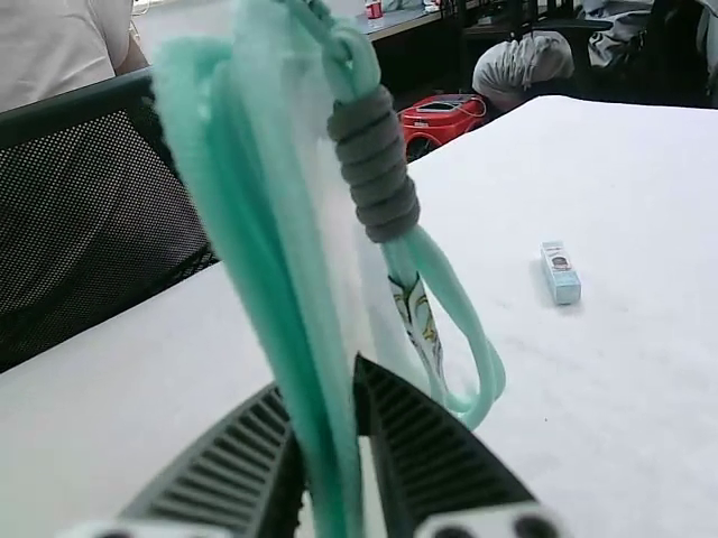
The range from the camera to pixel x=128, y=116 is 52.9 cm.
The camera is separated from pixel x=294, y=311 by 9.8 cm.
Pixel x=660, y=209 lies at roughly 35.2 cm from the camera.
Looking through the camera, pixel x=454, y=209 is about 42.9 cm away.
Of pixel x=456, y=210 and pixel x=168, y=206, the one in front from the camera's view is pixel x=456, y=210.
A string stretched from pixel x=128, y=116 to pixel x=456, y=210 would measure 35.5 cm.
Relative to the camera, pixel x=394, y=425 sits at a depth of 10.4 cm.
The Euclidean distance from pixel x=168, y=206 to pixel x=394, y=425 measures 57.2 cm.
